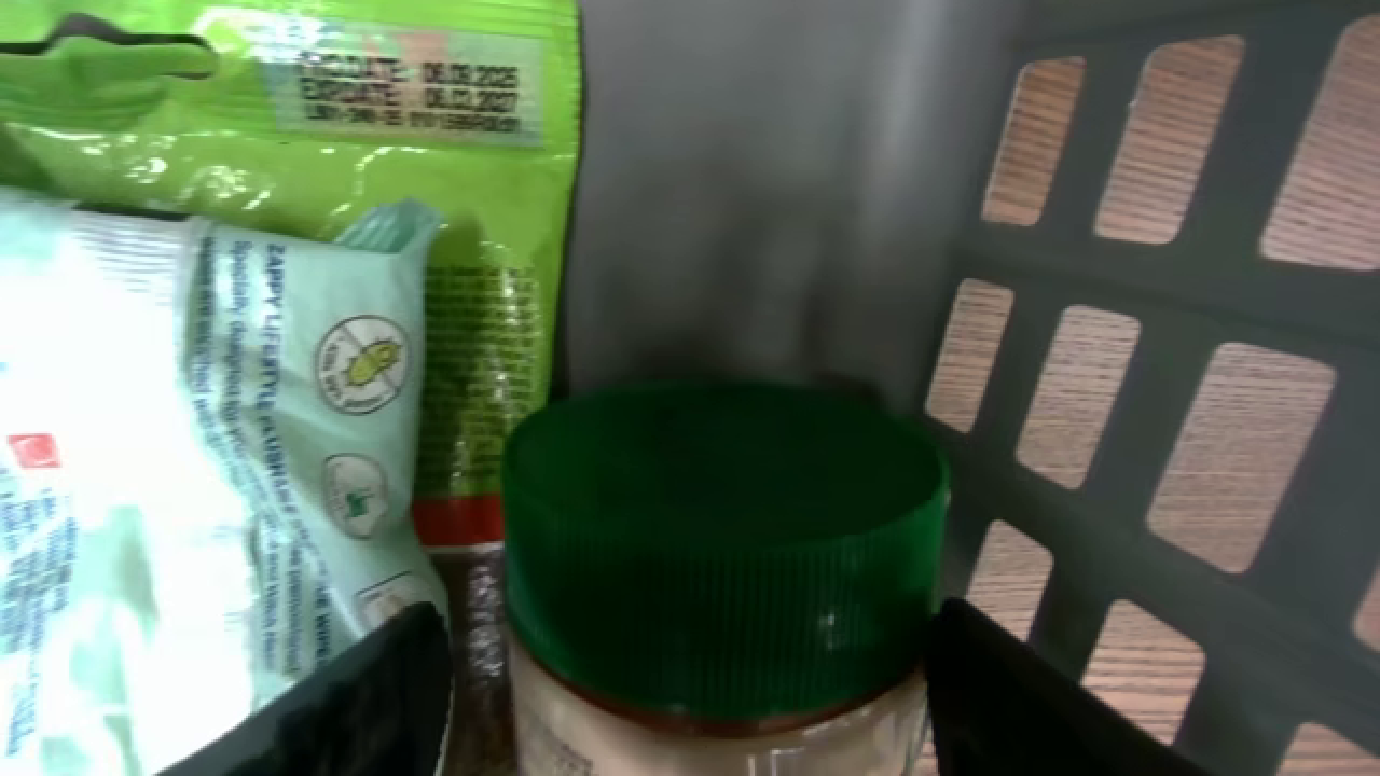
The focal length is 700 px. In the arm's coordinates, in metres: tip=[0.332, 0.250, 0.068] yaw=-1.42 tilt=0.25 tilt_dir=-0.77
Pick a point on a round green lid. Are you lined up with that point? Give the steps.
Round green lid: pixel (725, 507)
Where the gripper would land: (684, 637)
Offset right in the image: about 0.003 m
Offset up in the image: about 0.023 m
Image right, in the arm's axes = (cos(yaw), sin(yaw)) = (cos(-1.42), sin(-1.42)) = (0.150, -0.989)
Image up, in the arm's axes = (-sin(yaw), cos(yaw)) = (0.989, 0.150)
Move = offset right * image right + offset up * image up = 0.003 * (0.150, -0.989) + 0.023 * (0.989, 0.150) = (0.023, 0.000) m
Goal = tip + move = (0.332, 0.250) + (0.023, 0.000) = (0.355, 0.250) m
Length of the move = sqrt(0.023^2 + 0.000^2) = 0.023 m
Lined up (within 0.02 m)? 0.023 >= 0.02, so no
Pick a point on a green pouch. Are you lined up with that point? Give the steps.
Green pouch: pixel (266, 115)
Where the gripper would land: (684, 637)
Offset right in the image: about -0.056 m
Offset up in the image: about 0.068 m
Image right, in the arm's axes = (cos(yaw), sin(yaw)) = (cos(-1.42), sin(-1.42)) = (0.150, -0.989)
Image up, in the arm's axes = (-sin(yaw), cos(yaw)) = (0.989, 0.150)
Move = offset right * image right + offset up * image up = -0.056 * (0.150, -0.989) + 0.068 * (0.989, 0.150) = (0.059, 0.066) m
Goal = tip + move = (0.332, 0.250) + (0.059, 0.066) = (0.391, 0.316) m
Length of the move = sqrt(0.059^2 + 0.066^2) = 0.089 m
Lined up (within 0.02 m)? 0.089 >= 0.02, so no
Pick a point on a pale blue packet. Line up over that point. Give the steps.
Pale blue packet: pixel (212, 557)
Where the gripper would land: (684, 637)
Offset right in the image: about -0.059 m
Offset up in the image: about 0.013 m
Image right, in the arm's axes = (cos(yaw), sin(yaw)) = (cos(-1.42), sin(-1.42)) = (0.150, -0.989)
Image up, in the arm's axes = (-sin(yaw), cos(yaw)) = (0.989, 0.150)
Move = offset right * image right + offset up * image up = -0.059 * (0.150, -0.989) + 0.013 * (0.989, 0.150) = (0.004, 0.060) m
Goal = tip + move = (0.332, 0.250) + (0.004, 0.060) = (0.336, 0.310) m
Length of the move = sqrt(0.004^2 + 0.060^2) = 0.060 m
Lined up before the move (within 0.02 m)? 0.060 >= 0.02, so no
